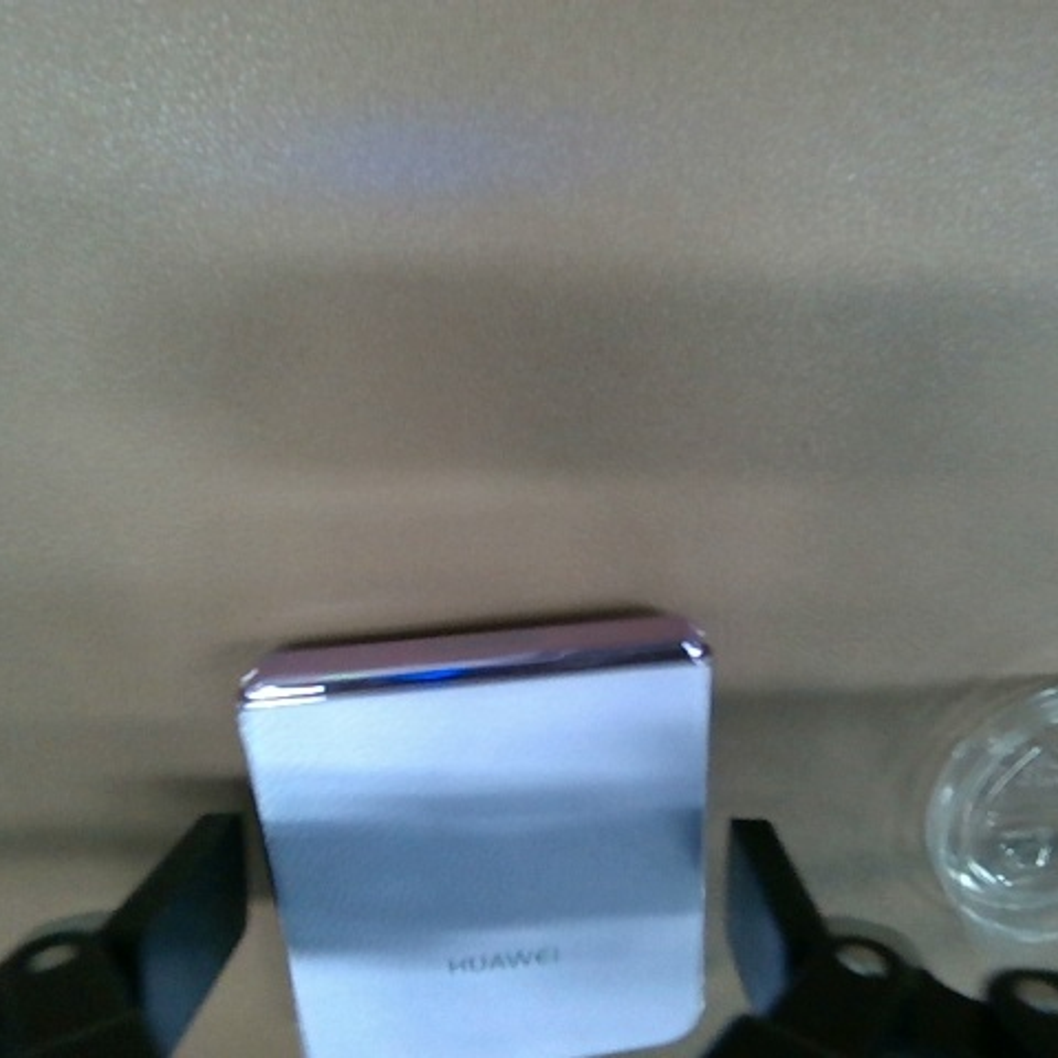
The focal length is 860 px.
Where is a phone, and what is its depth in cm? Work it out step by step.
Position in the image: (481, 799)
Opposite edges: (272, 866), (702, 825)
Span in the image = √((702 - 272)² + (866 - 825)²) = 432 px
Actual span ≈ 7.4 cm
Depth = focal length · actual span / span in the image = 860 · 7.4 / 432 = 14.7 cm
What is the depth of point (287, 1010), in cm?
17.3
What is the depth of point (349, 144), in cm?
12.3
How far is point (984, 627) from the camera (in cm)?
16.5
